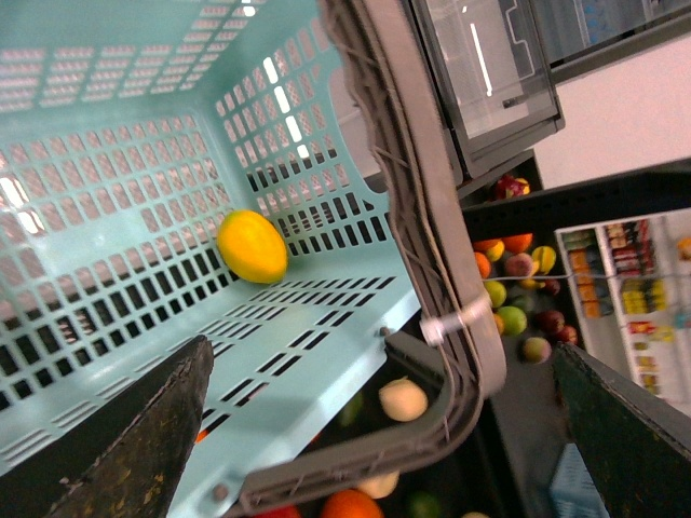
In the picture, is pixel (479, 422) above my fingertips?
no
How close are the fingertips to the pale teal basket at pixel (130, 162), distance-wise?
about 34.5 centimetres
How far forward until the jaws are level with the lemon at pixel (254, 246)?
about 27.0 centimetres
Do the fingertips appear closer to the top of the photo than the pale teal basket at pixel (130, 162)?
no
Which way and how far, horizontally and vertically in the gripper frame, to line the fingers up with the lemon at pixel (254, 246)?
9.1 centimetres left / 11.2 centimetres down
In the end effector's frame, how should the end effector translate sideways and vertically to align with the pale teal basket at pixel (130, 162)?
19.2 centimetres left / 3.8 centimetres down
